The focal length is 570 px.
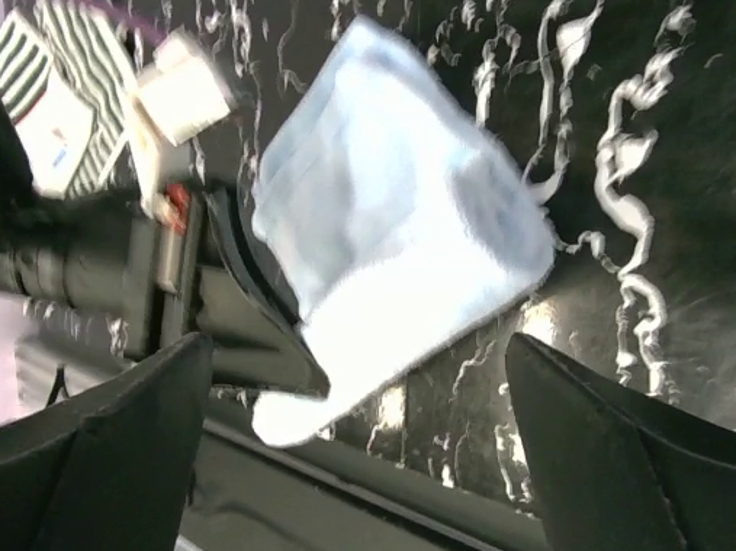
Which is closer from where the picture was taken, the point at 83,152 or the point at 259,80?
the point at 259,80

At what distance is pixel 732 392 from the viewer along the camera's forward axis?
0.25 metres

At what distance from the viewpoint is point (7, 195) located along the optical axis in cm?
24.1

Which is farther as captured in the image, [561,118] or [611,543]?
[561,118]

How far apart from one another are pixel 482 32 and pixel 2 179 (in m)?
0.24

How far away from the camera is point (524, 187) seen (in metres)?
0.29

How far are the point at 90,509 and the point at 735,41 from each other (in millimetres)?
277

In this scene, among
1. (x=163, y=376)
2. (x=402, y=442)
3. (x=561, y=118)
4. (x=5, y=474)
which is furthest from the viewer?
(x=402, y=442)

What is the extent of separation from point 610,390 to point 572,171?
20.1 cm

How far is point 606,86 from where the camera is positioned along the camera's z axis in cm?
26.5

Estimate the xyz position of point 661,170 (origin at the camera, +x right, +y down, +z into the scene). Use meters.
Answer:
(0.132, -0.048, 0.256)

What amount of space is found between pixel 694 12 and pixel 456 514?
296 mm

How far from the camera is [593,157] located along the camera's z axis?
273mm

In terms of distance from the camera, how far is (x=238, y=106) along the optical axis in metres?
0.43

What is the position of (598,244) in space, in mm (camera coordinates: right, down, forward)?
(113, -15, 277)

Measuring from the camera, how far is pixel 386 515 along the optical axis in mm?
389

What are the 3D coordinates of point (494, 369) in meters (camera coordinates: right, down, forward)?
(0.071, 0.053, 0.322)

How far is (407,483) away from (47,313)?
54.1cm

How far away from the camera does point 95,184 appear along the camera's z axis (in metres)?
0.57

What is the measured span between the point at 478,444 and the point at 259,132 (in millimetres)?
264

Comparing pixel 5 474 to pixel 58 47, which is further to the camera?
pixel 58 47

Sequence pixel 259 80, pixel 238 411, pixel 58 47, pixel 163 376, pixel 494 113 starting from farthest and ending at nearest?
pixel 58 47 > pixel 238 411 > pixel 259 80 > pixel 494 113 > pixel 163 376

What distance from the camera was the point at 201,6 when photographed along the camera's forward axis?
0.44 metres
